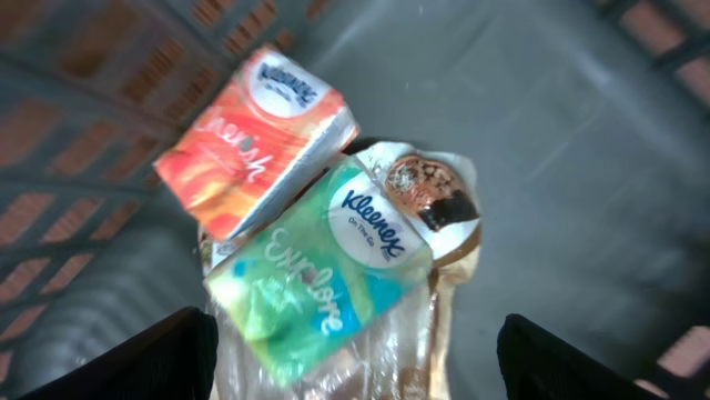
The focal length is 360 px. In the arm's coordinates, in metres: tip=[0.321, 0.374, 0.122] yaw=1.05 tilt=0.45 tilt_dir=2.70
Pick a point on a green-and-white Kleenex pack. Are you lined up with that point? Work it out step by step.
Green-and-white Kleenex pack: pixel (326, 268)
Going straight down, the gripper lands at: (357, 294)
Gap right in the image ~ -0.011 m
Gap up in the image ~ 0.010 m
Image right, in the arm's axes = (cos(yaw), sin(yaw)) = (cos(1.05), sin(1.05)) = (0.498, 0.867)
Image up, in the arm's axes = (-sin(yaw), cos(yaw)) = (-0.867, 0.498)
Move = gap right * image right + gap up * image up = -0.011 * (0.498, 0.867) + 0.010 * (-0.867, 0.498) = (-0.014, -0.005) m
Goal = tip + move = (0.321, 0.374) + (-0.014, -0.005) = (0.307, 0.369) m
Distance to move = sqrt((-0.014)**2 + (-0.005)**2) = 0.015 m
Lined up (within 0.02 m)? 0.015 < 0.02, so yes
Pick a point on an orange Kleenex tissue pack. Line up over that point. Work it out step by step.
Orange Kleenex tissue pack: pixel (277, 123)
Going straight down, the gripper lands at: (357, 294)
Gap right in the image ~ -0.034 m
Gap up in the image ~ 0.065 m
Image right, in the arm's axes = (cos(yaw), sin(yaw)) = (cos(1.05), sin(1.05)) = (0.498, 0.867)
Image up, in the arm's axes = (-sin(yaw), cos(yaw)) = (-0.867, 0.498)
Move = gap right * image right + gap up * image up = -0.034 * (0.498, 0.867) + 0.065 * (-0.867, 0.498) = (-0.073, 0.003) m
Goal = tip + move = (0.321, 0.374) + (-0.073, 0.003) = (0.248, 0.377) m
Distance to move = sqrt((-0.073)**2 + 0.003**2) = 0.073 m
Already lined up (within 0.02 m)? 0.073 >= 0.02, so no
